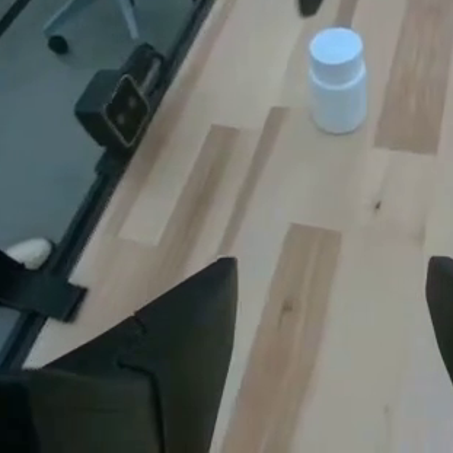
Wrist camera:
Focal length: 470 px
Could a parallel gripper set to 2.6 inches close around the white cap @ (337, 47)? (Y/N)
Y
